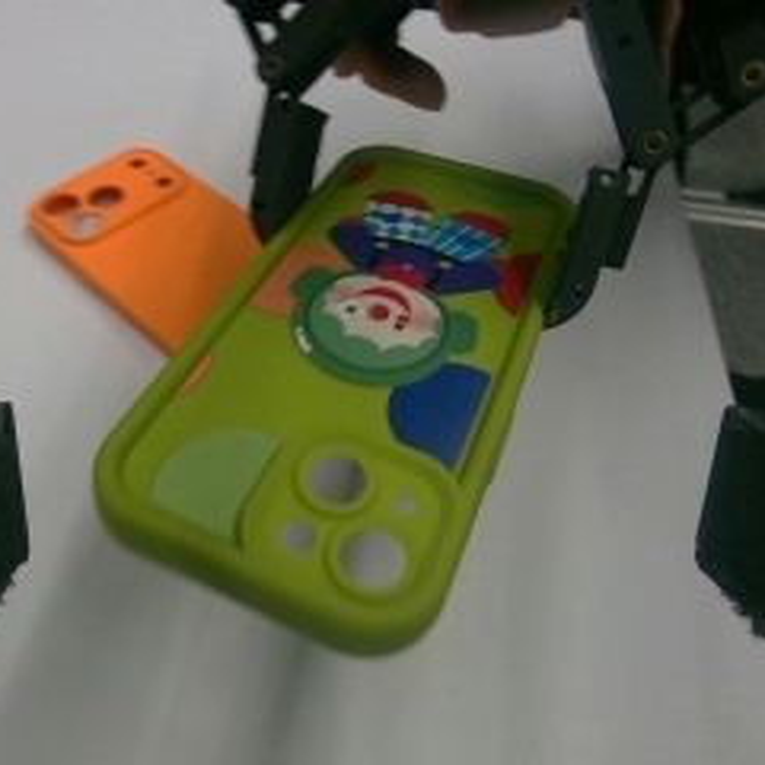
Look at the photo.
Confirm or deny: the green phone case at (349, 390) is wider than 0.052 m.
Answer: Yes
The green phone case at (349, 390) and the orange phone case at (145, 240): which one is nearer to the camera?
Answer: Should be the green phone case.
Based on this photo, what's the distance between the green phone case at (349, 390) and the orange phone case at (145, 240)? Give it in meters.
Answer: They're about 0.177 m apart.
